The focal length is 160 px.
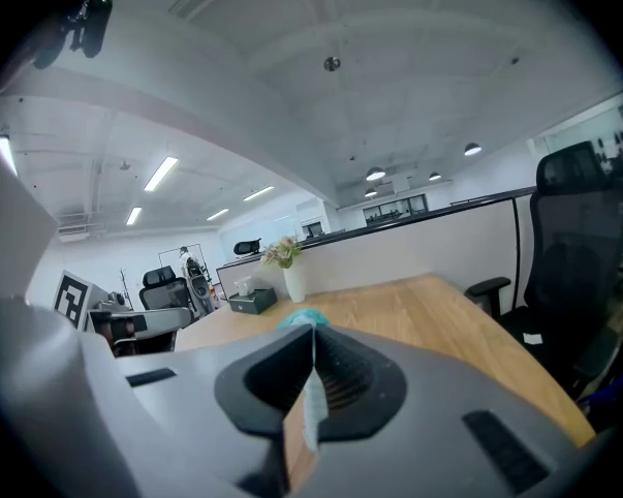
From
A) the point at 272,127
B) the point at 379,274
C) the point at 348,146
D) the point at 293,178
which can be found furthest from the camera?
the point at 348,146

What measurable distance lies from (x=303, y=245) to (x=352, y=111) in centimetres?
334.0

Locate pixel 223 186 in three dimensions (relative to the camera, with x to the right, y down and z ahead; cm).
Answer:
(-261.3, -184.0, 407.9)

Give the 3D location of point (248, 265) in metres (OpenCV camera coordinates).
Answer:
(-0.367, 0.094, 0.868)

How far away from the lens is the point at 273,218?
5100 millimetres

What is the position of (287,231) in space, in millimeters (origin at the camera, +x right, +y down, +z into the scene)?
(-781, -559, 5037)

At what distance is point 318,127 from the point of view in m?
2.831

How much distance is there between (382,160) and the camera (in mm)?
4526

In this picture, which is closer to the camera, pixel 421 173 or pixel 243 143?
pixel 243 143

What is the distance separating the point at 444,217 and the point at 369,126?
145.84 inches

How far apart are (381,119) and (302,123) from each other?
1808 mm

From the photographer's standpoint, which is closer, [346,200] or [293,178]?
[293,178]

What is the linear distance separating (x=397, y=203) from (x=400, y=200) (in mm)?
145

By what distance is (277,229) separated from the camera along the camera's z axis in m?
5.095

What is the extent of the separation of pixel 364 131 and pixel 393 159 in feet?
7.046

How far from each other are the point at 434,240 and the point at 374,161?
17.051ft

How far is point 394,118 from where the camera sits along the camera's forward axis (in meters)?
2.622

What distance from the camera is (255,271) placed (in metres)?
0.855

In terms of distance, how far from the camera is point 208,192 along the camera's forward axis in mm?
4076

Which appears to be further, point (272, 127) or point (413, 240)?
point (272, 127)

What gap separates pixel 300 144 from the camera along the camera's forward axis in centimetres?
271.2

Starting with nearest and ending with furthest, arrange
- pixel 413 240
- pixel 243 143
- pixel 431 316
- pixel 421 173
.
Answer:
1. pixel 431 316
2. pixel 413 240
3. pixel 243 143
4. pixel 421 173

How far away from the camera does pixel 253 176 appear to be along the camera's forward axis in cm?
408.8
